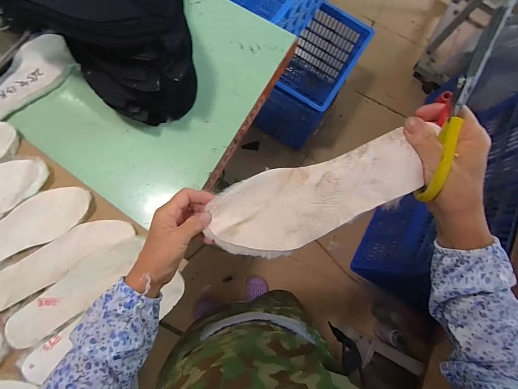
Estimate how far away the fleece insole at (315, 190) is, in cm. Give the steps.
Opposite edges: (206, 238), (413, 148)
Physical size ≈ 26.0 cm
Size in pixels = √((413 − 206)² + (238 − 148)²) = 226 px
Focal length ≈ 280 px
Distance from the camera = focal length × physical size / size in pixels = 280 × 26.0 / 226 = 32.2 cm
